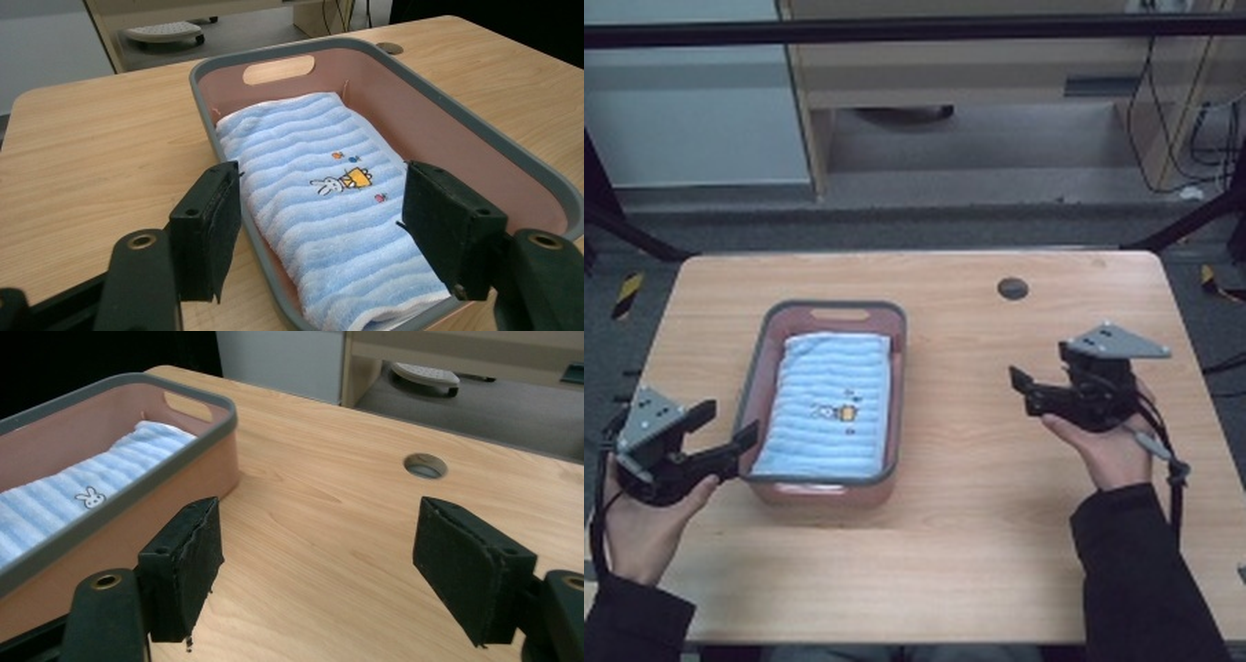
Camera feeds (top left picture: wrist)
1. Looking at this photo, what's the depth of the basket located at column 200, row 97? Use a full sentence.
From the look of it, the basket located at column 200, row 97 is 0.237 m from the camera.
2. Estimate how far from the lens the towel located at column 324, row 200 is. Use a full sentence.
The estimated depth of the towel located at column 324, row 200 from the camera is 0.245 m.
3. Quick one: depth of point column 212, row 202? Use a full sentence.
The estimated depth of point column 212, row 202 from the camera is 0.077 m.
